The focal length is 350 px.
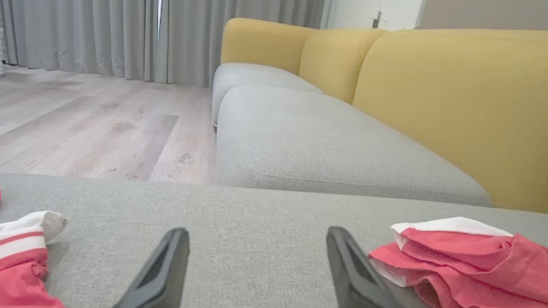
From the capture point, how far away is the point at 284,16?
3698mm

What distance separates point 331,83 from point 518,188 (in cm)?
139.1

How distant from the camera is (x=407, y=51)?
135.7 cm

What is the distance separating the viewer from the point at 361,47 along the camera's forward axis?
5.882 feet

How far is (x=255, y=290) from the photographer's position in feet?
0.852

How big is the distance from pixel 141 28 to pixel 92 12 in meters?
0.460

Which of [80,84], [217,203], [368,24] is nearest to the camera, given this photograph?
[217,203]

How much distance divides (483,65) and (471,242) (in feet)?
2.743

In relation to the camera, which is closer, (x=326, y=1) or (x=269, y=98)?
(x=269, y=98)

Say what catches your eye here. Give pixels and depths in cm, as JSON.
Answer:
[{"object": "folded garment", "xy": [515, 303], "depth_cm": 22.5}]

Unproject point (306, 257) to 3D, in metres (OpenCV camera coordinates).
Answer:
(0.030, 0.094, 0.313)

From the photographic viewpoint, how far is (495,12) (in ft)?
4.589

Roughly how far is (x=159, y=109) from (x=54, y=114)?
69.2cm

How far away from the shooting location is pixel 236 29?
284.6 cm

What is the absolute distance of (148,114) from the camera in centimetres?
235.1

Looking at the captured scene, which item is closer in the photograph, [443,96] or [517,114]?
[517,114]

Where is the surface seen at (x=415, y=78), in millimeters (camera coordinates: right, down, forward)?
(475, -248, 1259)

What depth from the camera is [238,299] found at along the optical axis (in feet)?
0.811
